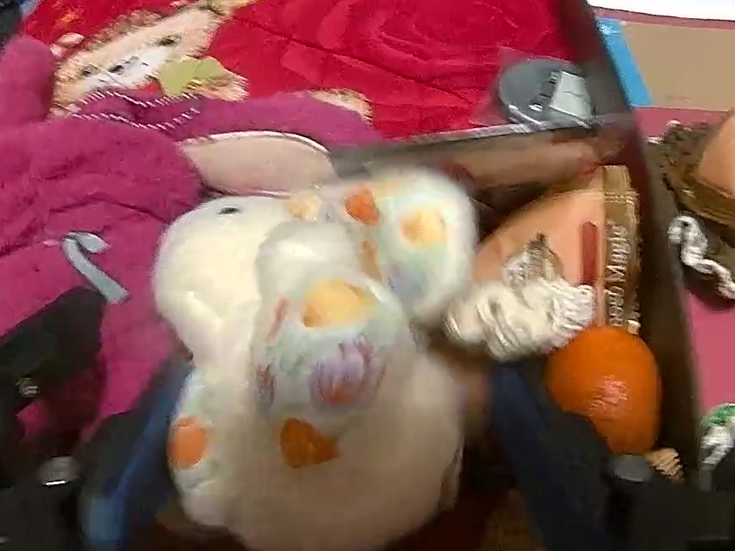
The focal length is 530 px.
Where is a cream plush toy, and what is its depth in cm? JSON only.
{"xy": [318, 422], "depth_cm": 8.5}
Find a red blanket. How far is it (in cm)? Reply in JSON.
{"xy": [389, 4], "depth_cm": 30.2}
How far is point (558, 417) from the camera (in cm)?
8.6
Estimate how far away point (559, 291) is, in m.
0.12
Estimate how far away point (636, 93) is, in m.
0.19
